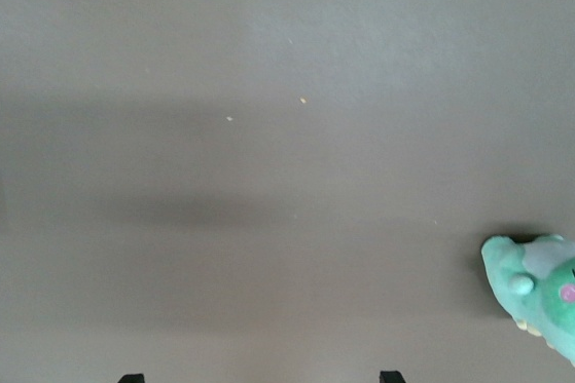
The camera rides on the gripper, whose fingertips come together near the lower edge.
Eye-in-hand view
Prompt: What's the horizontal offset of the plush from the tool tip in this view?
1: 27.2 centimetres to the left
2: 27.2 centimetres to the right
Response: 2

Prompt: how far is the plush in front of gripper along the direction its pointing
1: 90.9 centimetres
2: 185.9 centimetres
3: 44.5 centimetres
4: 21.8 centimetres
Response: 4

